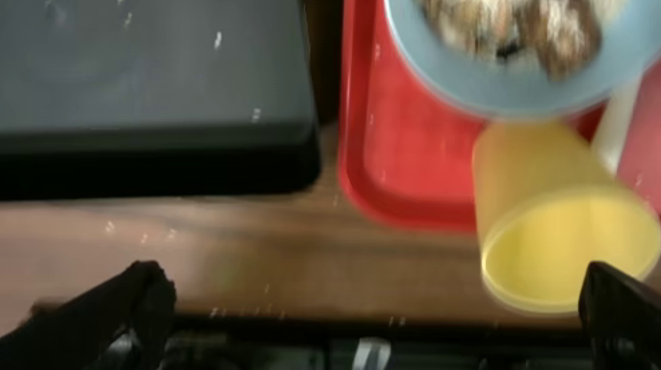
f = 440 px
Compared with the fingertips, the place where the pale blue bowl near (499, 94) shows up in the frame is higher.
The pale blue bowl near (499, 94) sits 0.13 m from the gripper's fingertips.
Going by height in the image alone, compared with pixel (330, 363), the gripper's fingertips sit higher.
